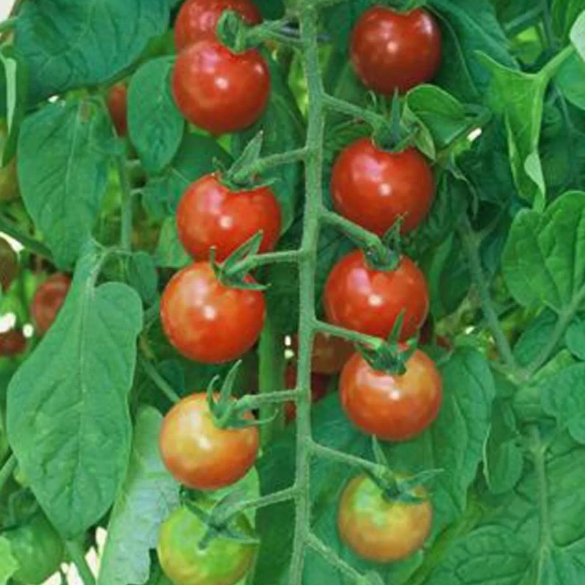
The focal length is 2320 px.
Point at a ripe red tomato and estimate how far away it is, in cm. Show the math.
Location: (210, 316)
Edges: (162, 293), (257, 338)
Span in the image = sqrt((257 - 162)^2 + (338 - 293)^2) = 105 px
True span: about 2.8 cm
Depth = focal length * true span / span in the image = 2320 * 2.8 / 105 = 61.9 cm
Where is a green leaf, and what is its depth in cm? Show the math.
Location: (77, 400)
Edges: (61, 531), (93, 246)
Span in the image = sqrt((93 - 61)^2 + (531 - 246)^2) = 287 px
True span: about 7.9 cm
Depth = focal length * true span / span in the image = 2320 * 7.9 / 287 = 63.9 cm
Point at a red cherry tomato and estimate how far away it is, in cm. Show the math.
Location: (376, 296)
Edges: (325, 289), (428, 305)
Span in the image = sqrt((428 - 325)^2 + (305 - 289)^2) = 104 px
True span: about 2.8 cm
Depth = focal length * true span / span in the image = 2320 * 2.8 / 104 = 62.5 cm
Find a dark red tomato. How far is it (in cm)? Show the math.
Location: (381, 187)
Edges: (333, 174), (432, 199)
Span in the image = sqrt((432 - 333)^2 + (199 - 174)^2) = 102 px
True span: about 2.8 cm
Depth = focal length * true span / span in the image = 2320 * 2.8 / 102 = 63.7 cm
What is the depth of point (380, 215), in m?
0.634
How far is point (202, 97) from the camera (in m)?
0.645
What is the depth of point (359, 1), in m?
0.673
